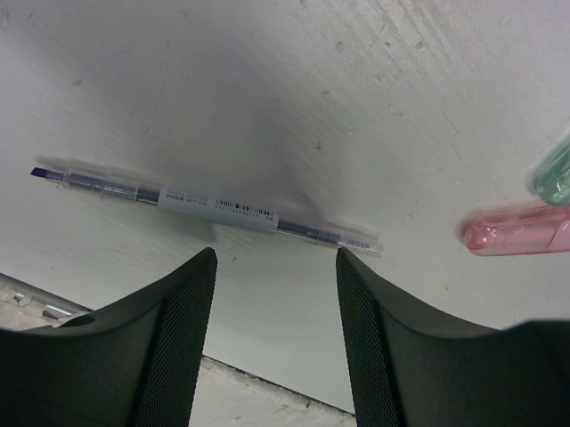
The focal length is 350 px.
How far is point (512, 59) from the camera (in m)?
0.119
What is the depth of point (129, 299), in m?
0.093
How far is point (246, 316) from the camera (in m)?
0.191
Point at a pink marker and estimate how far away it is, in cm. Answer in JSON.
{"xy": [537, 229], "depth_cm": 15.5}
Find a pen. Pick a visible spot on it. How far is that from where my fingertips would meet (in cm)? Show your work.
Where the fingertips would meet: pixel (271, 273), depth: about 14.8 cm
Pen: pixel (215, 209), depth: about 14.7 cm
Forward = object depth - fingertip depth = 14.7 - 14.8 = -0.1 cm
Right of the fingertips: about -2.4 cm
Down from the fingertips: about -2.7 cm
Straight-line distance = sqrt(forward^2 + right^2 + down^2) = sqrt((-0.1)^2 + (-2.4)^2 + (-2.7)^2) = 3.6 cm
